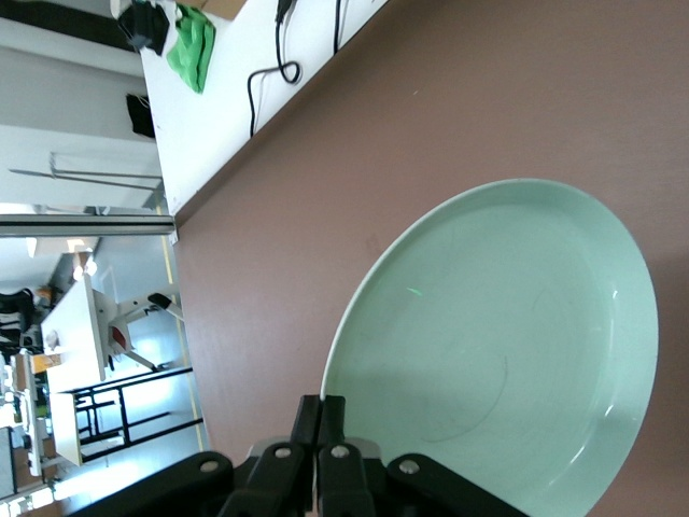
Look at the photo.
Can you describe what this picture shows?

A black robot gripper is at the edge of a pale green plate on a brown surface, with a white table, a cable and a room with furniture in the background.

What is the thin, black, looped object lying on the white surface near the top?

a cable

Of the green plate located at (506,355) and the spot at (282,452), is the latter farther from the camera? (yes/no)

no

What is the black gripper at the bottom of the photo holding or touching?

the rim of a plate

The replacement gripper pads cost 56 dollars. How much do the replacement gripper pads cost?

56 dollars

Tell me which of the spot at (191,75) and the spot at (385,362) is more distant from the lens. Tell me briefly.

The spot at (191,75), I'd say.

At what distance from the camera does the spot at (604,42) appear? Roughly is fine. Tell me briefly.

0.35m.

